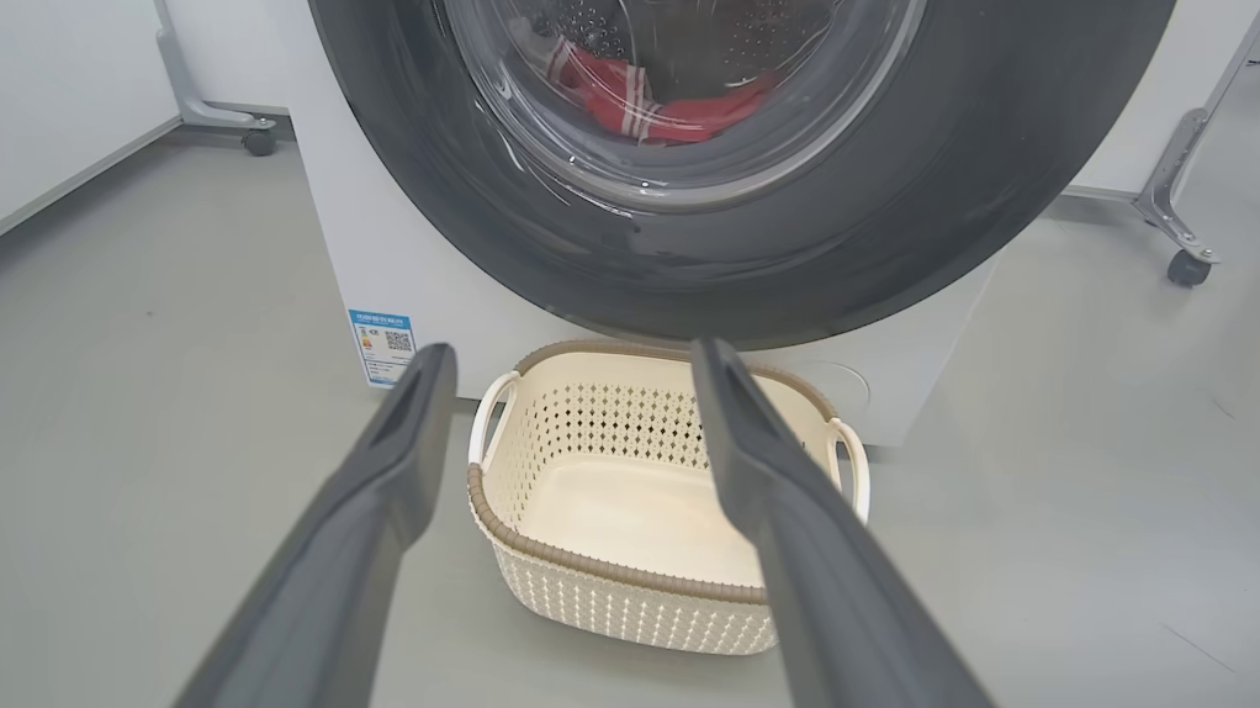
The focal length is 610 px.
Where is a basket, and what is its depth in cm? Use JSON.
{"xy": [621, 434], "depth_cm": 60.5}
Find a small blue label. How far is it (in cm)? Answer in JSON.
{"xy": [386, 342], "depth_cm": 62.4}
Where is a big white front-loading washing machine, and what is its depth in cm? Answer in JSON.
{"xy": [715, 62], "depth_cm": 48.0}
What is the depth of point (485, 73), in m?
0.448
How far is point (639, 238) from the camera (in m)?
0.463
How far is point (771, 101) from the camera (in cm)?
44.4
